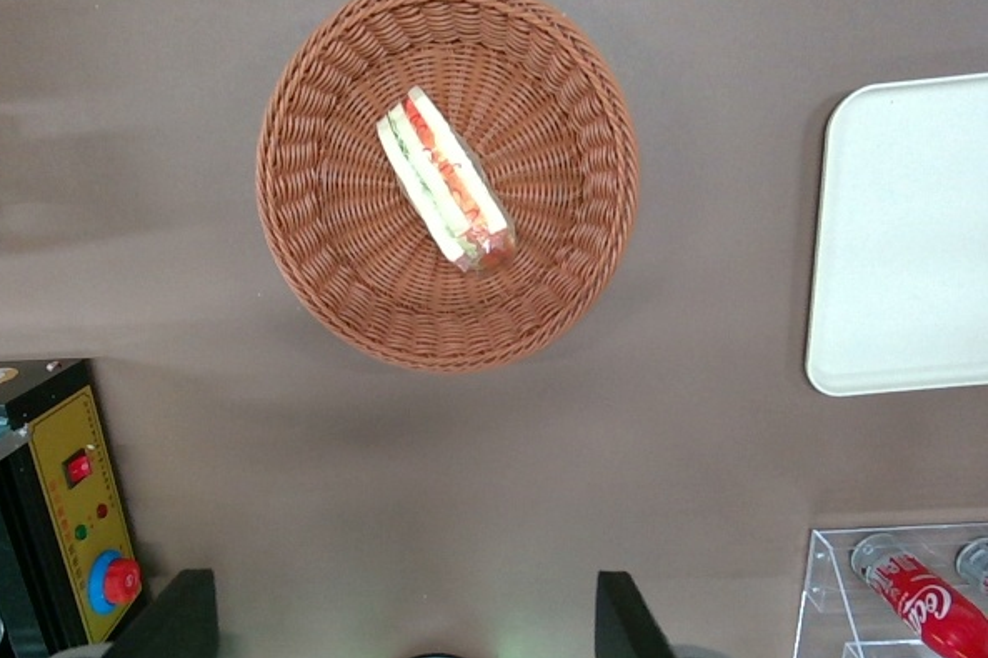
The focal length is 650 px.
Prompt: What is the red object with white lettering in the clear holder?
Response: It is a bottle of Coca-Cola.

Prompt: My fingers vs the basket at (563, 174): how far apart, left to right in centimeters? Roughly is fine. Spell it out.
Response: right ten centimetres

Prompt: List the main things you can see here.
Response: basket, sandwich, white tray, drink bottle, clear holder, machine with a yellow panel, gripper fingers

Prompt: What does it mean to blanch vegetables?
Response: Boil briefly, then cool in ice water

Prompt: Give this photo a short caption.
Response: Wrapped sandwich in a wicker basket

